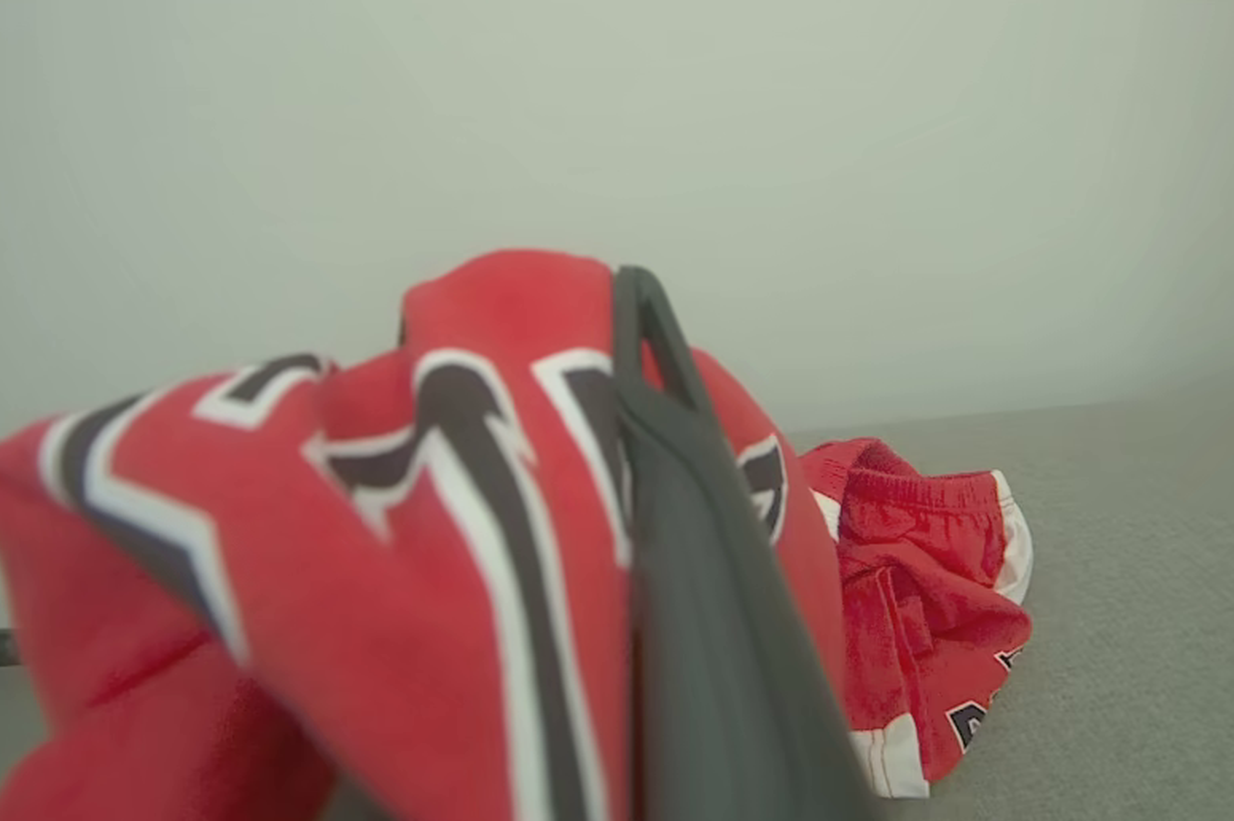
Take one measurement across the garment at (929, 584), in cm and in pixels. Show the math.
Actual size ~ 13.6 cm
Endpoints: (906, 464), (962, 756)
Size in pixels = sqrt((962 - 906)**2 + (756 - 464)**2) = 297 px
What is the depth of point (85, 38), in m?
0.729
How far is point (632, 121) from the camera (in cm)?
78.6
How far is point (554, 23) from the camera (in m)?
0.748
